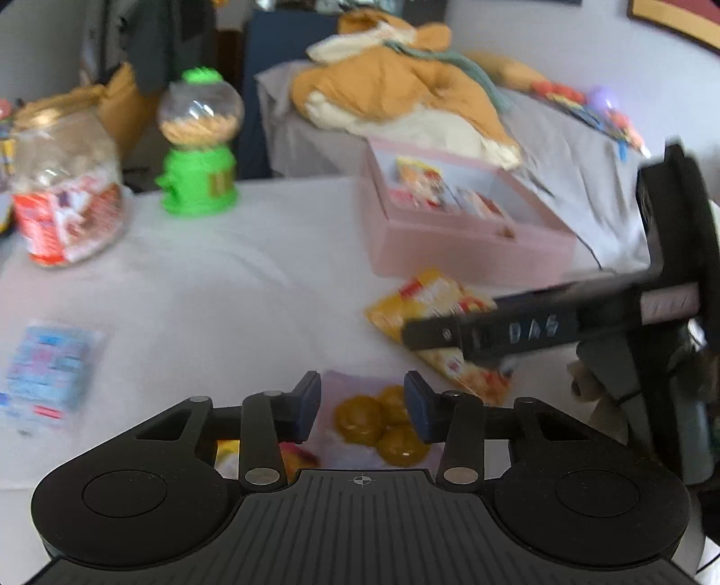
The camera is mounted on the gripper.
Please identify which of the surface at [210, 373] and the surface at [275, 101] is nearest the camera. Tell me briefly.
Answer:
Closer: the surface at [210, 373]
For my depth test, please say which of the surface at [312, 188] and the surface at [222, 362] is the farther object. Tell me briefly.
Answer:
The surface at [312, 188] is the farther one.
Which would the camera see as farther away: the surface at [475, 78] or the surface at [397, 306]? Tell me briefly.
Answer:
The surface at [475, 78] sits farther back.
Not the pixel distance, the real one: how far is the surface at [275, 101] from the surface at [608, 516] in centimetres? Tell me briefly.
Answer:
That's roughly 143.7cm.
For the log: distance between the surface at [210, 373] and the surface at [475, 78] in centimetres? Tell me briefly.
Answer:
It's about 117.2cm.
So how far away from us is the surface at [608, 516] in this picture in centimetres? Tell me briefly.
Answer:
It's about 3.9cm away.
